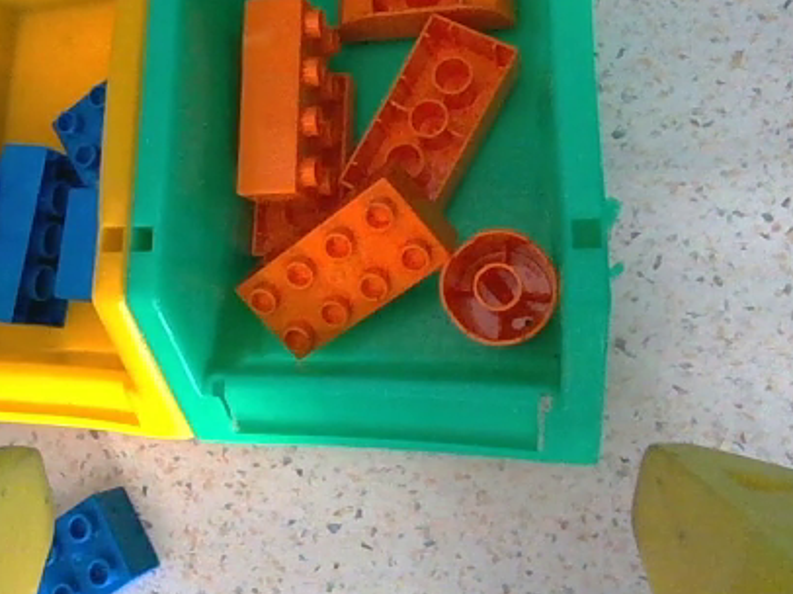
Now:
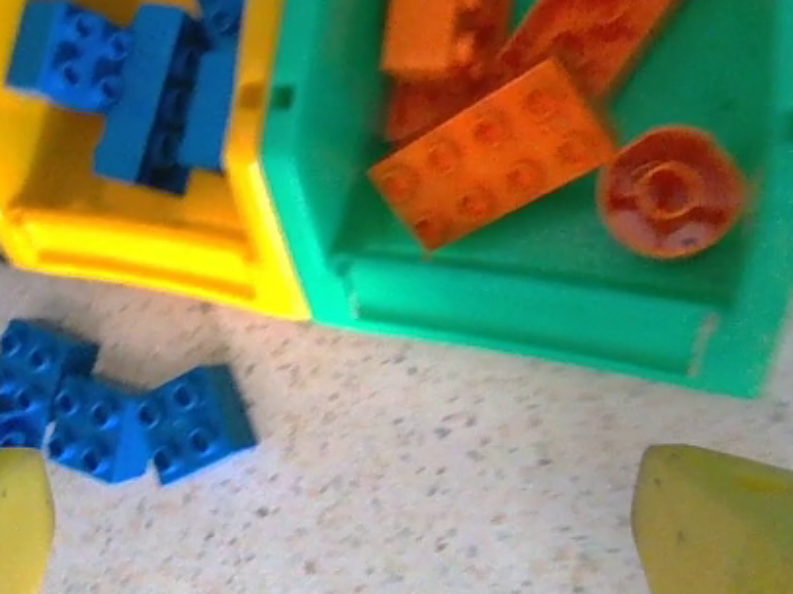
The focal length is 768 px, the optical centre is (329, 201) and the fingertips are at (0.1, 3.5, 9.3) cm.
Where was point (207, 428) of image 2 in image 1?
[104, 557]
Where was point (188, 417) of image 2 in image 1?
[85, 548]
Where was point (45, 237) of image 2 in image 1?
out of view
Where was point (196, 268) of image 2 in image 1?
[78, 400]
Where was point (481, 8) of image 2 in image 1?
[323, 133]
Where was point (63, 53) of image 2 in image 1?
out of view
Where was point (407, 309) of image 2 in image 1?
[283, 418]
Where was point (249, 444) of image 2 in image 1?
[150, 566]
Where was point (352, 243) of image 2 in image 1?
[227, 359]
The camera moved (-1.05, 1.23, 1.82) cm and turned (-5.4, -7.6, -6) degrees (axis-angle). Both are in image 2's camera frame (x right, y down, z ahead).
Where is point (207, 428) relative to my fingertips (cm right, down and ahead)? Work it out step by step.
Match in image 1: (104, 557)
Lens distortion: small, but there's too little parallax to triangulate reliably
Depth by eye ≈ 25.2 cm
Right of the camera = (x − centre x) × depth / focal length = (207 − 329) × 25.2 / 768 = -4.0 cm
Down from the camera = (y − centre y) × depth / focal length = (428 − 201) × 25.2 / 768 = 7.4 cm
From the fingertips = (right, down, depth) − fingertips = (-4.0, 7.4, 25.2) − (0.1, 3.5, 9.3) = (-4.1, 3.9, 15.9) cm
Is that point where the fingertips would close? no
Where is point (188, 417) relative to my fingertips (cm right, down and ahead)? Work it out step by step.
Match in image 1: (85, 548)
Lens distortion: small, but there's too little parallax to triangulate reliably
Depth by eye ≈ 25.7 cm
Right of the camera = (x − centre x) × depth / focal length = (188 − 329) × 25.7 / 768 = -4.7 cm
Down from the camera = (y − centre y) × depth / focal length = (417 − 201) × 25.7 / 768 = 7.2 cm
From the fingertips = (right, down, depth) − fingertips = (-4.7, 7.2, 25.7) − (0.1, 3.5, 9.3) = (-4.8, 3.7, 16.4) cm
Is that point where the fingertips would close? no
